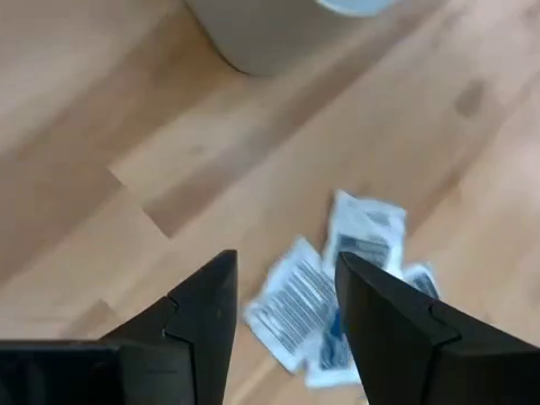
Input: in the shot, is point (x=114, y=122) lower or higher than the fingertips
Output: Point (x=114, y=122) is higher in the shot.
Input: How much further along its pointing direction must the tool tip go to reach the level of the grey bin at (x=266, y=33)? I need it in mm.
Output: Still 67 mm.
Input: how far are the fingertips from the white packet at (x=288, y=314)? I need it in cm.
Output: 9 cm away.
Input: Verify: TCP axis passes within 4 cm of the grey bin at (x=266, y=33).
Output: no
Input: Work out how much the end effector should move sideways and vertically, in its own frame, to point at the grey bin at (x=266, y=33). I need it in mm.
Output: Move 5 mm left and 71 mm up.
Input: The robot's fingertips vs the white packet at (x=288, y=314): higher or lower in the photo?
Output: In the photo, the robot's fingertips appear higher than the white packet at (x=288, y=314).
